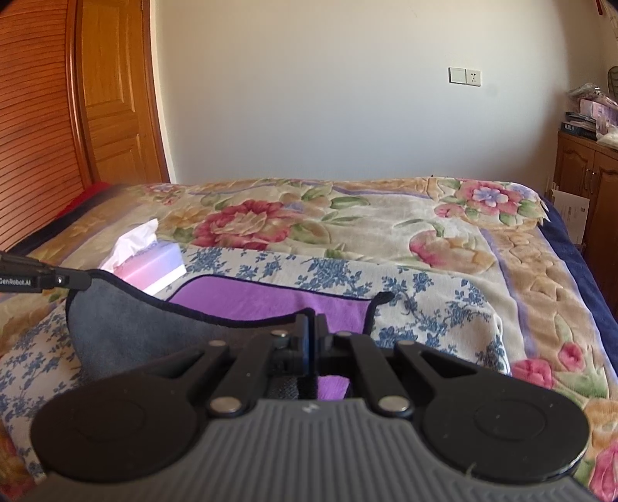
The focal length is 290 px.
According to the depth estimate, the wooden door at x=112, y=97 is 1.24 meters from the camera.
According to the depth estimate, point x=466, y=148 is 1.28 meters from the camera.
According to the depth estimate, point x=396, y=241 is 0.52 meters from the camera.
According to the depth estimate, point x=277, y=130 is 1.55 meters from the camera.
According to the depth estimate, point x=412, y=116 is 1.29 meters from the camera.
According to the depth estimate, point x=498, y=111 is 1.11 meters from the camera.
